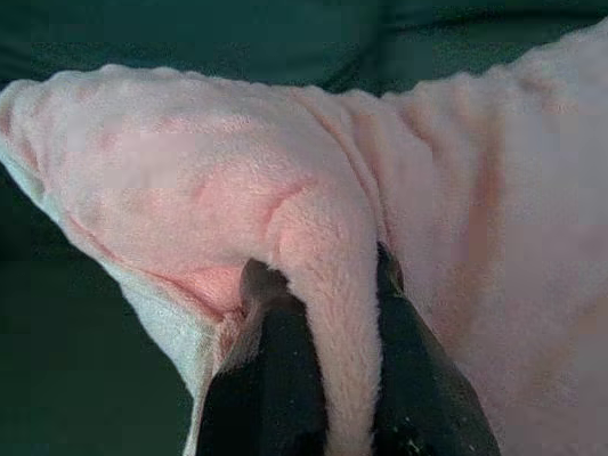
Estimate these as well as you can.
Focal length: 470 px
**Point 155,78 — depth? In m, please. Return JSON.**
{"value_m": 0.134}

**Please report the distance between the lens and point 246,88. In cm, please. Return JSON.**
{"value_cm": 12.8}

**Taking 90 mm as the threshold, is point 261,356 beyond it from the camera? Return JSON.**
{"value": false}

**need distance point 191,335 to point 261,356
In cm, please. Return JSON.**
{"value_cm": 5.4}

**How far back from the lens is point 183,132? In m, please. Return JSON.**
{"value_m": 0.105}

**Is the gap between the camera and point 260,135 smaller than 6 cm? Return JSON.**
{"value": false}

